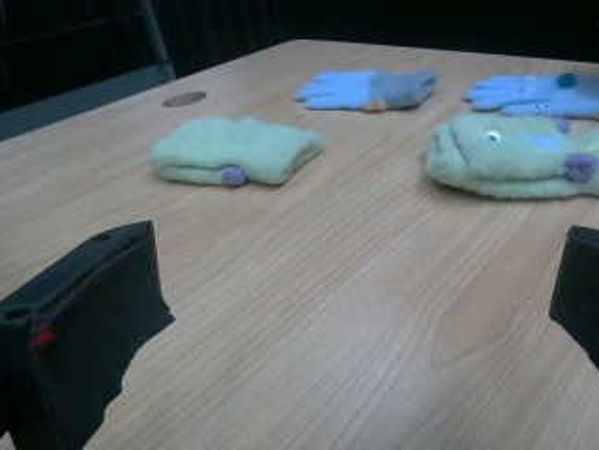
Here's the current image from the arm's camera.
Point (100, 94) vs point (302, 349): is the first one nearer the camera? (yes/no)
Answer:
no
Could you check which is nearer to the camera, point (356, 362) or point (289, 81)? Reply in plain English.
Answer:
Point (356, 362) is in front.
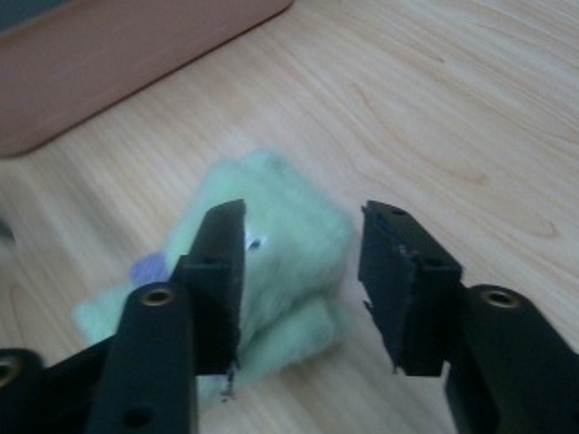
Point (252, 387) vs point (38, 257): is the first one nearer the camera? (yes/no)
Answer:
yes
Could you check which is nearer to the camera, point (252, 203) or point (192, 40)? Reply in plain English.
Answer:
Point (252, 203) is in front.
